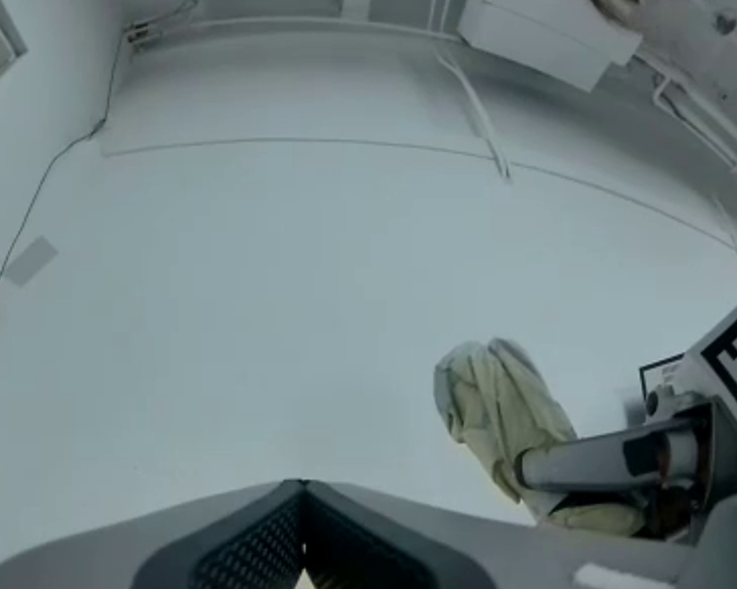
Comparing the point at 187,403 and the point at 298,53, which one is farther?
the point at 298,53

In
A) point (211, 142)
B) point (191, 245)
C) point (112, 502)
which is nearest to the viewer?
point (112, 502)

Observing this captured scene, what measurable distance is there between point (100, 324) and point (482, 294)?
112.5 centimetres

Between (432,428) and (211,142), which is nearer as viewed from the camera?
(432,428)

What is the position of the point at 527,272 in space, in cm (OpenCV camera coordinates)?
(52.4, -7.9, 99.7)

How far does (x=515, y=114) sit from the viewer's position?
58.48 inches

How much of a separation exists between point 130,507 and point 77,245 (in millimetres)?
855

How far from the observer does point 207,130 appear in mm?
1042

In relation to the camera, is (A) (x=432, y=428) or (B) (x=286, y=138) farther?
(B) (x=286, y=138)

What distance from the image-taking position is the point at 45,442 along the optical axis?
465 millimetres

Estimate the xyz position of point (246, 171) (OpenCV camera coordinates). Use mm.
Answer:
(-408, -442, 976)

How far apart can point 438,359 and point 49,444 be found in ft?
3.568

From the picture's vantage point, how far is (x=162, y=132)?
1010mm

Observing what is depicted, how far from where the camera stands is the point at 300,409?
0.672 metres

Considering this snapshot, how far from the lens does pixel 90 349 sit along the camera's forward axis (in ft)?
2.008

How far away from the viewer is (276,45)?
1.379 m

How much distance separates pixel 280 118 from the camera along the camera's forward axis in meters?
1.125

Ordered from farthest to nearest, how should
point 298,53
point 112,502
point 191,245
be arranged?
point 298,53 > point 191,245 > point 112,502

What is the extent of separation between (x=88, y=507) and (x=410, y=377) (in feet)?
2.944

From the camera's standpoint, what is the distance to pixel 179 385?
633mm

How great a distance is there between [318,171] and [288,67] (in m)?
0.762

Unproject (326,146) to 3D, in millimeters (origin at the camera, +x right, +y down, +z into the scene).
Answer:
(-137, -553, 1090)

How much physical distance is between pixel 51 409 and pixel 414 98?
1827 mm
